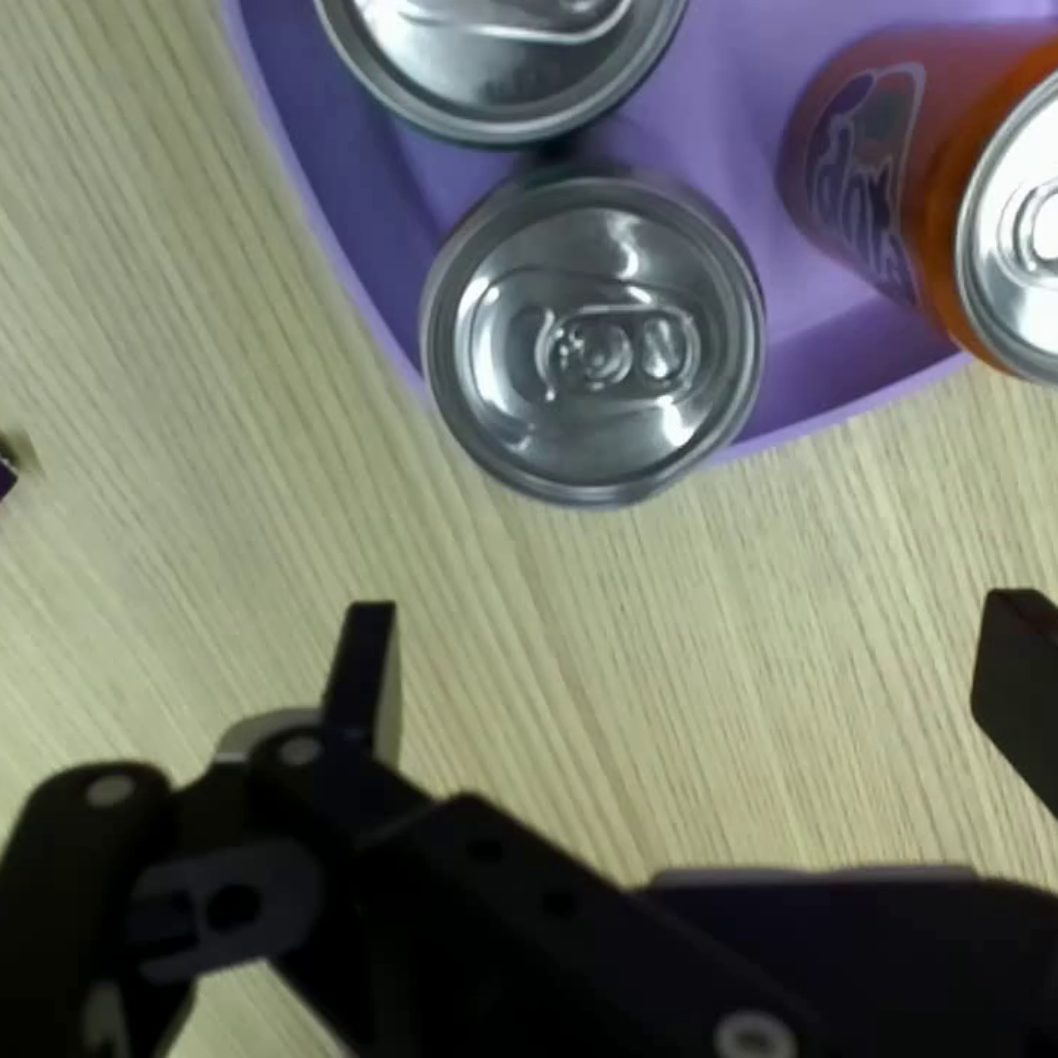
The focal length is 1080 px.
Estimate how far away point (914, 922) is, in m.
0.093
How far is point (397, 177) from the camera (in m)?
0.259
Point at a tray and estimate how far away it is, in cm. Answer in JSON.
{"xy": [390, 185], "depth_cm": 25.8}
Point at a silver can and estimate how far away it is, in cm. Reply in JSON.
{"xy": [591, 318], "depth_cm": 18.0}
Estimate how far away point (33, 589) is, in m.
0.312
